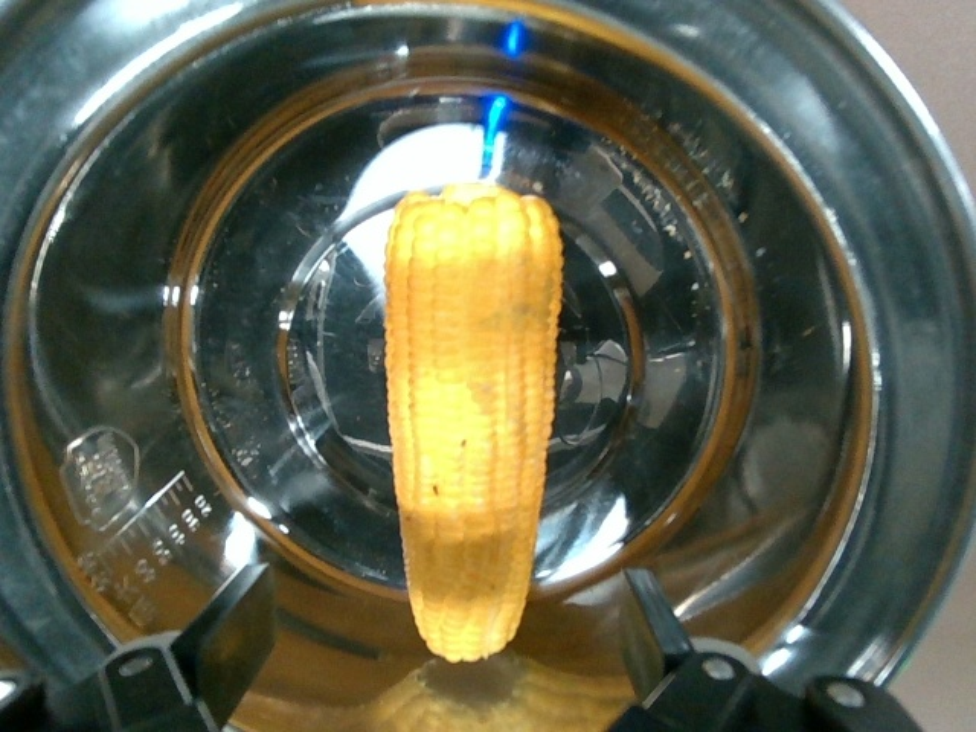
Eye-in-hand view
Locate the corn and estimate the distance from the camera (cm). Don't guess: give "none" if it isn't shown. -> (470, 475), 17 centimetres
